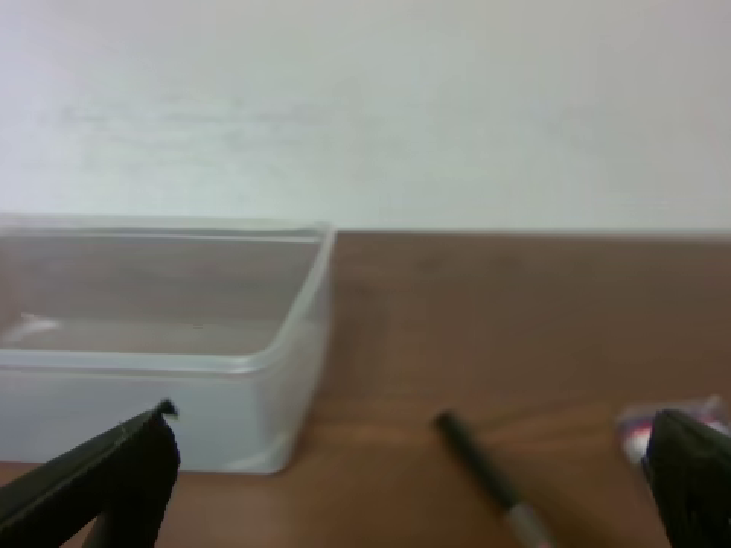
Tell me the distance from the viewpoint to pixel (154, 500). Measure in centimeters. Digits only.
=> 9
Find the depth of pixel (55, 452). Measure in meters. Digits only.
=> 0.31
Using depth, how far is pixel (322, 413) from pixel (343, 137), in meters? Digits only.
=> 0.32
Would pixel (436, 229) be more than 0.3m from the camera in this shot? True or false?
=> true
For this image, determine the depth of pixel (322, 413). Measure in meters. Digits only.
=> 0.35
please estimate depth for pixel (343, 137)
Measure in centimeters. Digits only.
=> 55
